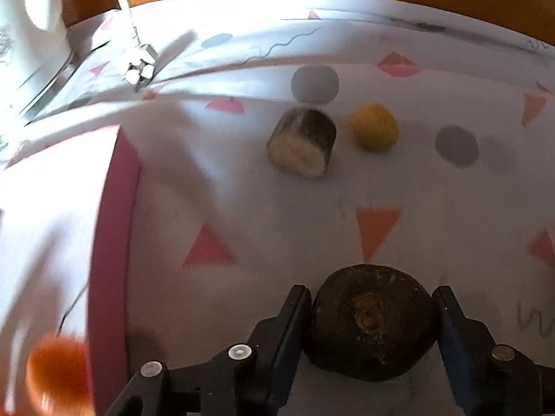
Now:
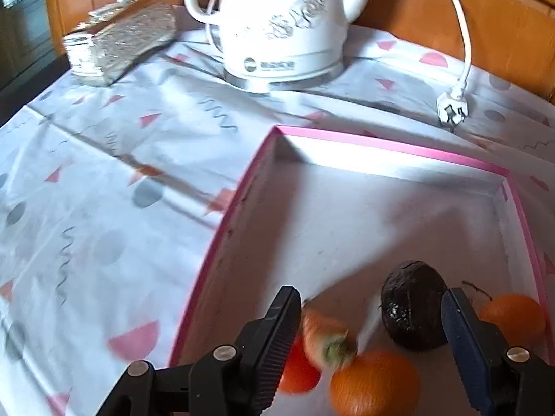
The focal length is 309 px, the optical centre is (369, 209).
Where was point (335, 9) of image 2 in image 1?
[25, 32]
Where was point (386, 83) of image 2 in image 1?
[99, 68]
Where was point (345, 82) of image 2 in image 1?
[64, 89]
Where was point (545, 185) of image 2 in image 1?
[239, 106]
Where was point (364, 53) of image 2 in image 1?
[94, 43]
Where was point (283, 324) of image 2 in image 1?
on the gripper
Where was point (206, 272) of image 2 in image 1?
out of view
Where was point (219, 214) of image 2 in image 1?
out of view
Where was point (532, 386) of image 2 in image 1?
on the gripper
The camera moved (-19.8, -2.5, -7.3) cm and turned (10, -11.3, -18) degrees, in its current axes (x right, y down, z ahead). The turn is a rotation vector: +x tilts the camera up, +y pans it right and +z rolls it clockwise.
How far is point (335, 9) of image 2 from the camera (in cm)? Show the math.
In image 1: (25, 32)
Lens distortion: too large to triangulate
Depth ≈ 26.5 cm
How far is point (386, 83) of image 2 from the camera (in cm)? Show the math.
In image 1: (99, 68)
Lens distortion: too large to triangulate
Depth ≈ 34.5 cm
